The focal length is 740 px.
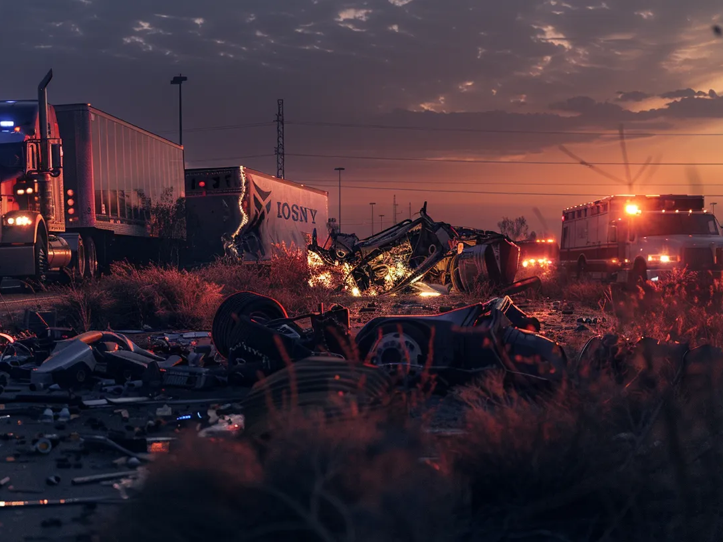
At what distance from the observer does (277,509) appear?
2.39 metres

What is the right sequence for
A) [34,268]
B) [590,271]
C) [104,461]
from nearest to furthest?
[104,461] → [34,268] → [590,271]

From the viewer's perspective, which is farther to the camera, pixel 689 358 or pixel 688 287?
pixel 688 287

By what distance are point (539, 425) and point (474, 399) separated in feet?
2.76

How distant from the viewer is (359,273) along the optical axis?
18533mm

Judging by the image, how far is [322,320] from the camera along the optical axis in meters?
6.83

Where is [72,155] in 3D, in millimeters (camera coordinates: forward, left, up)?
(19875, 7853, 3130)

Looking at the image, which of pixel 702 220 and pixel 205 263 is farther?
pixel 205 263

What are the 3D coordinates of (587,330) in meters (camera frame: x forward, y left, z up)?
(10.62, -3.16, -0.84)

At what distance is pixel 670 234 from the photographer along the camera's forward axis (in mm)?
19053

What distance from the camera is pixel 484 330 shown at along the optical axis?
5868 mm

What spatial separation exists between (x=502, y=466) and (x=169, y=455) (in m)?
1.40

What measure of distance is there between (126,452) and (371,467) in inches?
92.5

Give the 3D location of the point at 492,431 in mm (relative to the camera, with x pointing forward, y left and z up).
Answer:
(3272, -570, -699)

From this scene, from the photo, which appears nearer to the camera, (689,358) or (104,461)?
(104,461)

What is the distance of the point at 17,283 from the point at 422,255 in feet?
43.9

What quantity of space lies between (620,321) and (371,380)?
6956 mm

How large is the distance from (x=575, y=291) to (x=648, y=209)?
3052 millimetres

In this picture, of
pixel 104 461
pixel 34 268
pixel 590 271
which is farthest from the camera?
pixel 590 271

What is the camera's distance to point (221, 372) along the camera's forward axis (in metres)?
6.91

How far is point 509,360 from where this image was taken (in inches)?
228

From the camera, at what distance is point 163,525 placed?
7.62 feet

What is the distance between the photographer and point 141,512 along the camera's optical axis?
2391 millimetres
